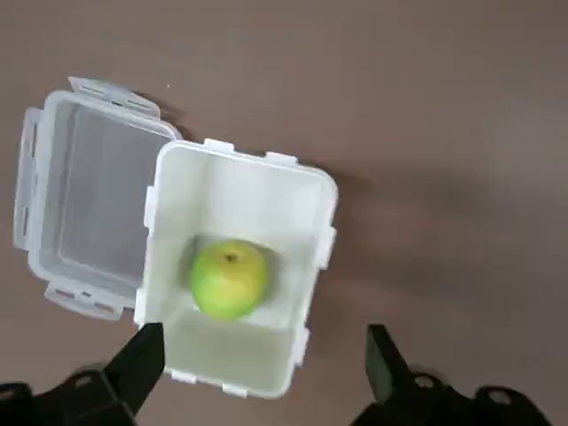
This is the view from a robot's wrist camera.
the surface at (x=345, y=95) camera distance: 35.2 cm
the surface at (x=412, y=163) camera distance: 36.0 cm
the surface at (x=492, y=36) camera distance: 32.7 cm
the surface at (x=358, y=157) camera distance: 36.4 cm
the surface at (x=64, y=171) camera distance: 40.0 cm
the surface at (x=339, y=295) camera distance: 39.9 cm
